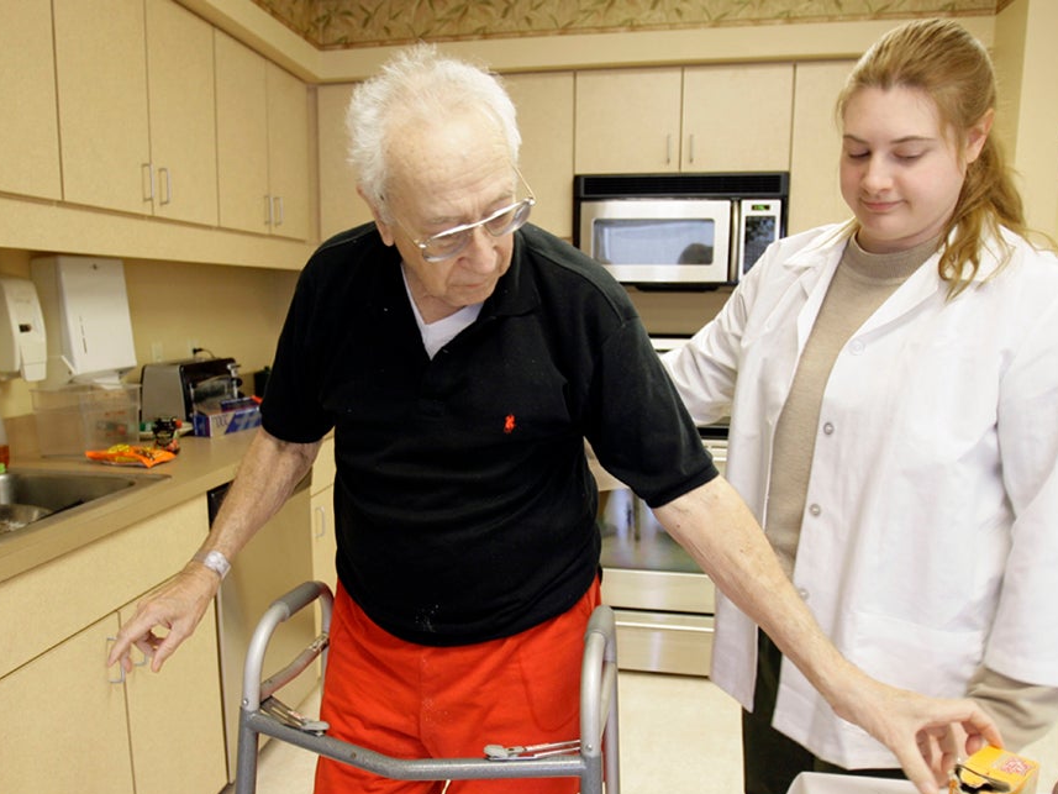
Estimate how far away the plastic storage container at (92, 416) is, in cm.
234.8
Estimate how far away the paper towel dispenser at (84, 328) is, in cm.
240.0
